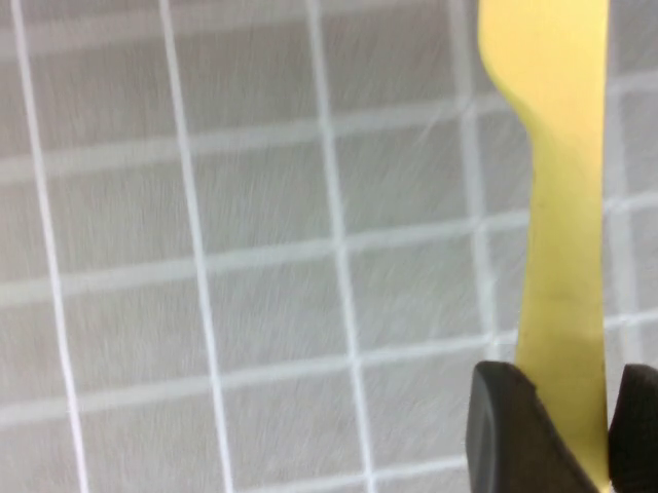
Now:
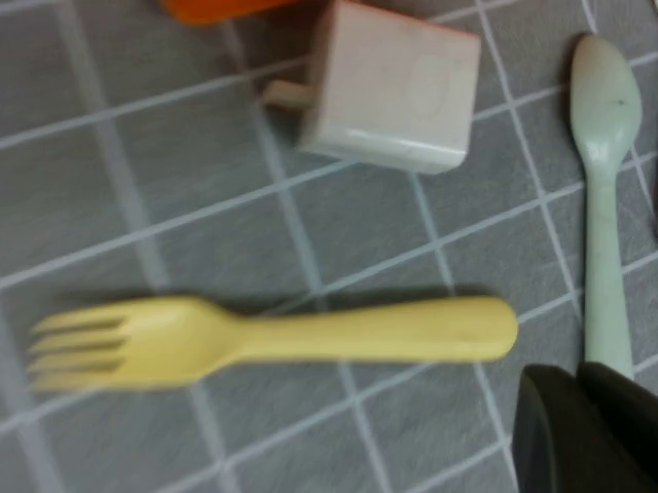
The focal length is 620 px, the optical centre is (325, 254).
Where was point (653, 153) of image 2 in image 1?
out of view
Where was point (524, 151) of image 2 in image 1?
out of view
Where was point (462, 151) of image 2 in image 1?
out of view
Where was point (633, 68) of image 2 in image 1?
out of view
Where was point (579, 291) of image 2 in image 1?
out of view
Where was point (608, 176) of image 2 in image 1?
out of view
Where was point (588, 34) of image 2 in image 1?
out of view
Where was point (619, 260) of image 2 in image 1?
out of view
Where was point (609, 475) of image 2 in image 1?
on the gripper
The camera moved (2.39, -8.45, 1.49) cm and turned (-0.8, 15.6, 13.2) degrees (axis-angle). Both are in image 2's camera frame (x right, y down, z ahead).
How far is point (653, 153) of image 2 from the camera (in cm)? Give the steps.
Same point in image 1: out of view, so can't triangulate
Depth by eye ≈ 28.2 cm
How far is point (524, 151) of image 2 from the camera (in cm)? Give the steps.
Same point in image 1: out of view, so can't triangulate
Depth by eye ≈ 26.4 cm
